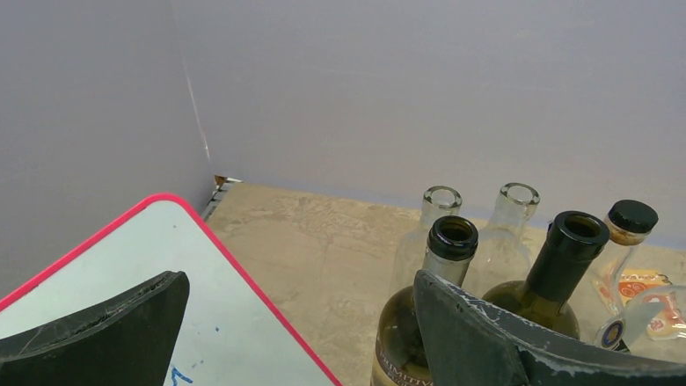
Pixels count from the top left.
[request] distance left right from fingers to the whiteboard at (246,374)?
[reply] 54 mm left.
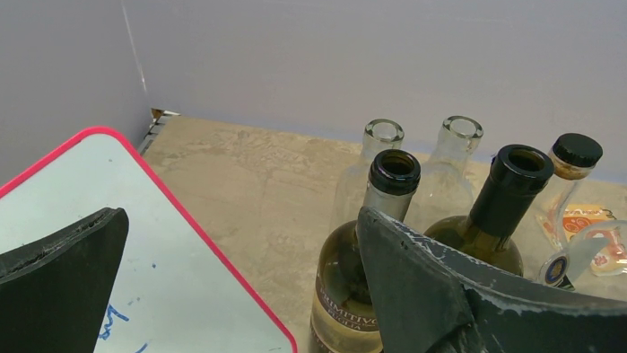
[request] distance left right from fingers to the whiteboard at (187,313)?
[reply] 54 mm left.
